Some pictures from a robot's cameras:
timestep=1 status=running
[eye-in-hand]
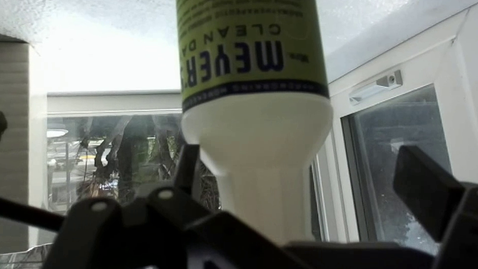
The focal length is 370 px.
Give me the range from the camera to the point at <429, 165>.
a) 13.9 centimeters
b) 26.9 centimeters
a
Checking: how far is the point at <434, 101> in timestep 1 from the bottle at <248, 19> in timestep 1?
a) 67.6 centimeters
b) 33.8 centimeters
b
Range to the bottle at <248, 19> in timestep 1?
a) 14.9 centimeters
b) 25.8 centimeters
a
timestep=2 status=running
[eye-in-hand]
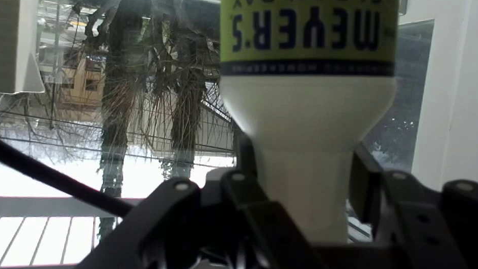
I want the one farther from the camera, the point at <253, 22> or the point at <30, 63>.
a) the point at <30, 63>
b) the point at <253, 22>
a
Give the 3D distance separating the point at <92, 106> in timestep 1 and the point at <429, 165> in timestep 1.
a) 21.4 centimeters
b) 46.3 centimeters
b
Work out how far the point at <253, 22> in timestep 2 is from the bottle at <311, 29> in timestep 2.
1.9 centimeters
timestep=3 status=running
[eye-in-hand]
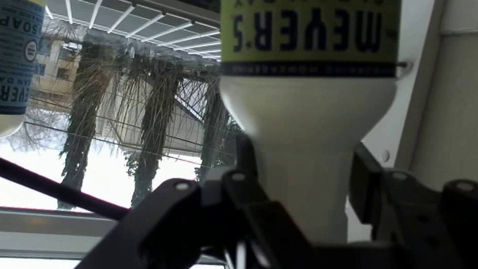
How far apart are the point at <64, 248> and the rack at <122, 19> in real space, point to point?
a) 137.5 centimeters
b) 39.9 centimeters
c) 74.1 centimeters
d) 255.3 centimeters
b
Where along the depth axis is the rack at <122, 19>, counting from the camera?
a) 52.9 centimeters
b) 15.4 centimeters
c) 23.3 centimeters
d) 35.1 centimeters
d
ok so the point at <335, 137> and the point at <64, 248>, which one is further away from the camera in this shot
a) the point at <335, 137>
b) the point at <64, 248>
b
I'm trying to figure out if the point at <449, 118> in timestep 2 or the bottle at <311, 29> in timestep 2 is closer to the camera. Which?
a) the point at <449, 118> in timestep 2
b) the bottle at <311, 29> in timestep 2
b
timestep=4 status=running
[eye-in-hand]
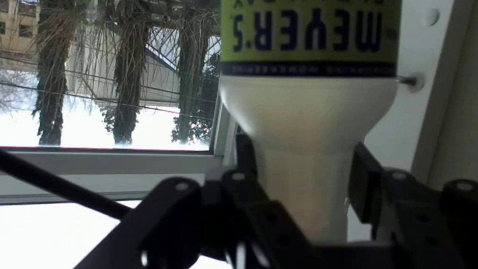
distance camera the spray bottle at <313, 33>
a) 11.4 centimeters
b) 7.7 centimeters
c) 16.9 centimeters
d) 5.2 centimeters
a
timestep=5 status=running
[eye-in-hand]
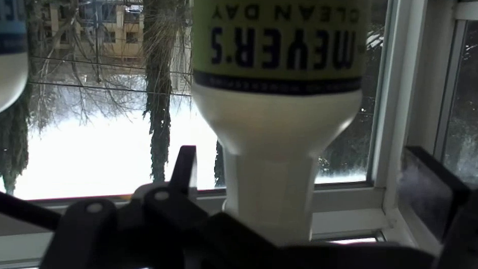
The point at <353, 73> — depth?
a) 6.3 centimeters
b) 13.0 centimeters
b
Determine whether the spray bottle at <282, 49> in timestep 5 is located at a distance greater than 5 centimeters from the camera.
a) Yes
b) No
a
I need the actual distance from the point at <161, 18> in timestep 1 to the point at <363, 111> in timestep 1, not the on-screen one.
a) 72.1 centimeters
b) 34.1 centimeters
b
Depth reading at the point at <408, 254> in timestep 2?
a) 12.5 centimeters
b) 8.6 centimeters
b
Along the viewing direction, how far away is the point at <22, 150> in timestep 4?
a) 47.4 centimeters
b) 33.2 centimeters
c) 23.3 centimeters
a
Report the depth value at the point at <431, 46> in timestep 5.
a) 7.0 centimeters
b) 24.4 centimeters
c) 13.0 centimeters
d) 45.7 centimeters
d
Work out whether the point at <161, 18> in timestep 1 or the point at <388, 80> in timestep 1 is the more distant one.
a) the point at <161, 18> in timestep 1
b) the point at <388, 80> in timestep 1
b
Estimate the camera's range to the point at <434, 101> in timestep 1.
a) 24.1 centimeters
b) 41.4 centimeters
b
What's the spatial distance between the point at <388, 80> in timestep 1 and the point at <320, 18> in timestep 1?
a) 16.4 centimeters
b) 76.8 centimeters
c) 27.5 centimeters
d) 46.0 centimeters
a
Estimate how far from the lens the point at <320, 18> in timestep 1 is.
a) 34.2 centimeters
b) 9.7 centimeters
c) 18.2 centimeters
a
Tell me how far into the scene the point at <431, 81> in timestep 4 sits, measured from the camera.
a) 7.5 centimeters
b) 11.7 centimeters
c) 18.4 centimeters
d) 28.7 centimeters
d
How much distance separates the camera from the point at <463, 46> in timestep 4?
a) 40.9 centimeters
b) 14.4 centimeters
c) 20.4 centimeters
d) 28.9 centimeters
d
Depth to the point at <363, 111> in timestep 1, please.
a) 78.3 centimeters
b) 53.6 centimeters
b
